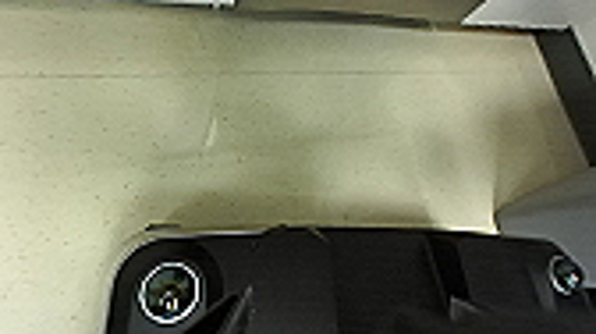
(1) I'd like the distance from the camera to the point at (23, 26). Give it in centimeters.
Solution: That's 62.9 centimeters.
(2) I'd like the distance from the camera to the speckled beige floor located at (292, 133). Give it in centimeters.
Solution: That's 75.2 centimeters.
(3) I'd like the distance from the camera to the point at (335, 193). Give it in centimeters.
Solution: That's 74.5 centimeters.
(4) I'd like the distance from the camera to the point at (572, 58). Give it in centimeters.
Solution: That's 109.6 centimeters.
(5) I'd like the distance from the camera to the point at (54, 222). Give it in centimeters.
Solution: That's 56.4 centimeters.
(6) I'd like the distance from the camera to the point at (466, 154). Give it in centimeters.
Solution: That's 91.1 centimeters.
